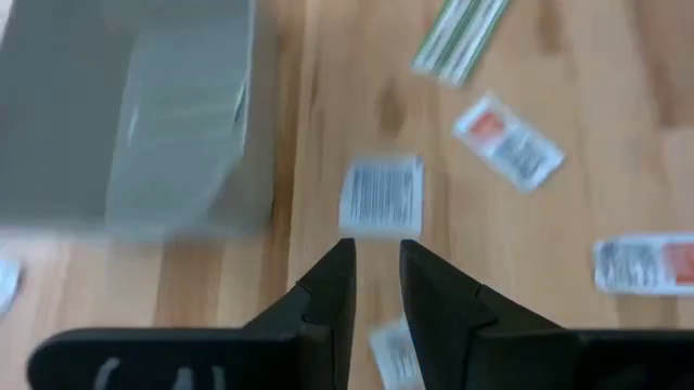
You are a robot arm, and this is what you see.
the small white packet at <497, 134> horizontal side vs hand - Right
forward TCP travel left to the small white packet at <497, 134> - 0.123 meters
